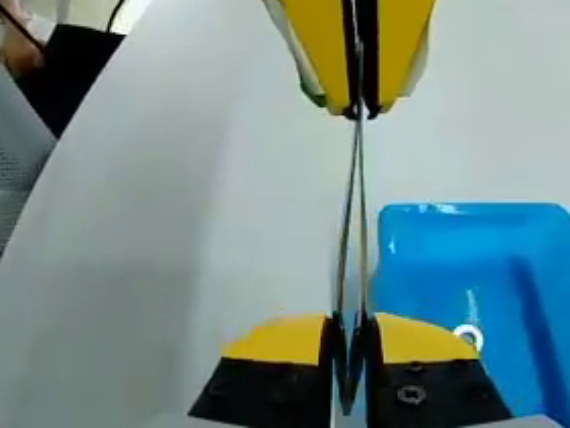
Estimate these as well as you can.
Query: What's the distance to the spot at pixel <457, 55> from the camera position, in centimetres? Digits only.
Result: 42.7
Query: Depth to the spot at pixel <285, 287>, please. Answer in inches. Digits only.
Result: 10.2
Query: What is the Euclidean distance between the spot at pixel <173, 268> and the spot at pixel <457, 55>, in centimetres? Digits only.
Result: 37.3
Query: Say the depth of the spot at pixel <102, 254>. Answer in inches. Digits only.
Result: 10.6
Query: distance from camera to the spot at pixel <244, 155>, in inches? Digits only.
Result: 12.9
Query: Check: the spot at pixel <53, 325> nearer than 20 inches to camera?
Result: yes
